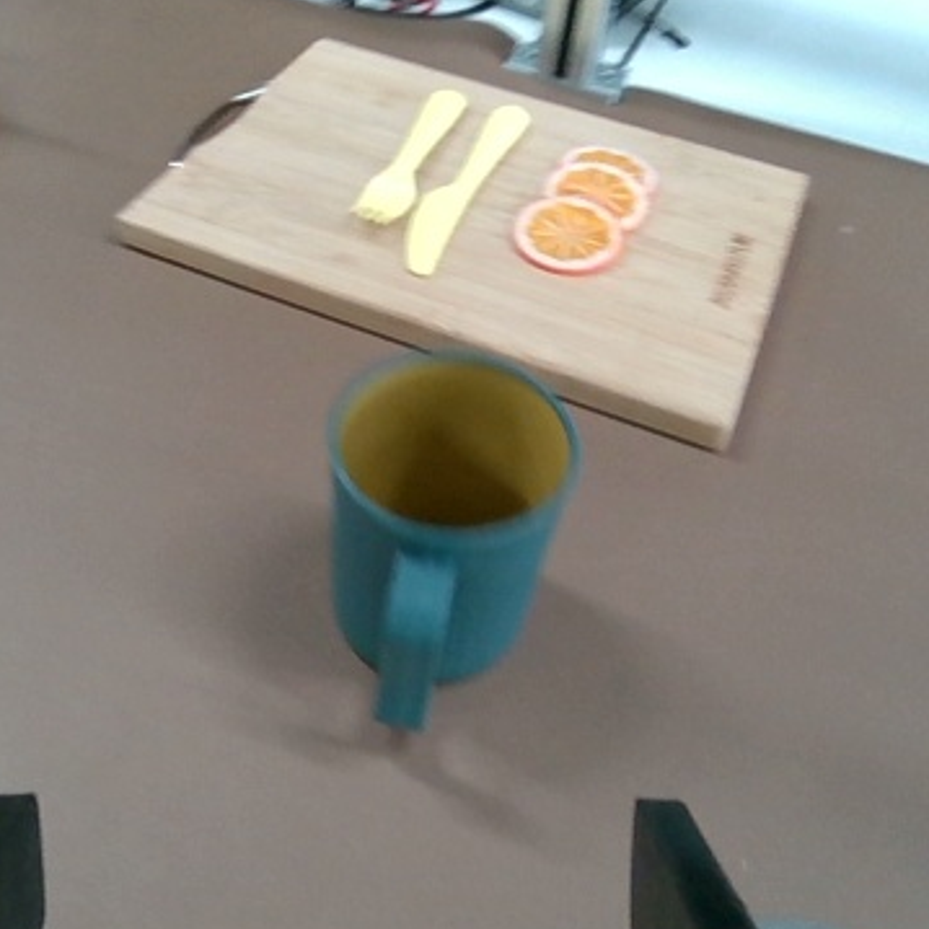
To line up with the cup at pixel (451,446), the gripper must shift right.
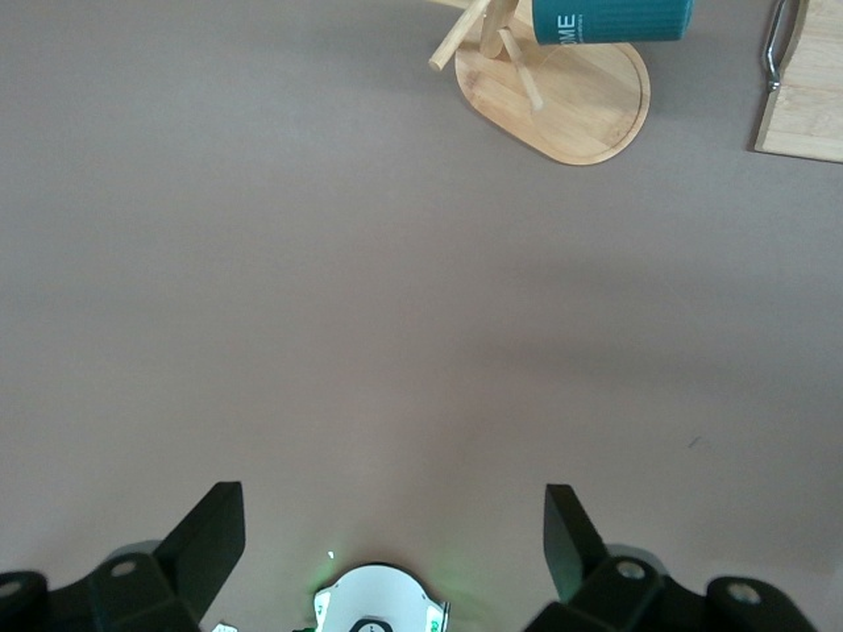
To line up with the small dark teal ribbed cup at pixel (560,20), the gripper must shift right.
